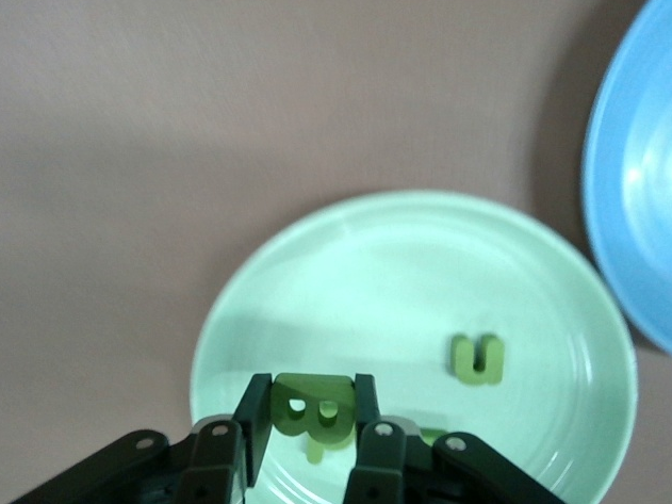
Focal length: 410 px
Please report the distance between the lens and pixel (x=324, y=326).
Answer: about 200 mm
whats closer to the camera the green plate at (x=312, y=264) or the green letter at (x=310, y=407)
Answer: the green letter
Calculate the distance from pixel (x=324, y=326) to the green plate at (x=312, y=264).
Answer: about 32 mm
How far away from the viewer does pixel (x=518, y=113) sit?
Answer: about 183 mm
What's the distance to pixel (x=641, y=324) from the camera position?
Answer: about 171 mm
